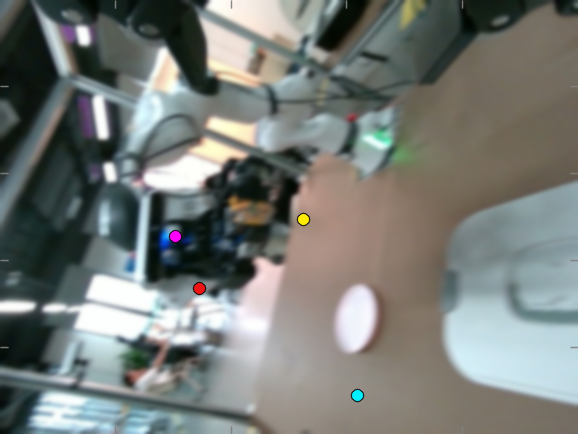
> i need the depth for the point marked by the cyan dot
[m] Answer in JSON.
{"estimate_m": 0.867}
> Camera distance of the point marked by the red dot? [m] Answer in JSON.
{"estimate_m": 0.452}
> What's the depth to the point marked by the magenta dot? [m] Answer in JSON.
{"estimate_m": 0.426}
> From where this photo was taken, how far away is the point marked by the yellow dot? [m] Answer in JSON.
{"estimate_m": 1.635}
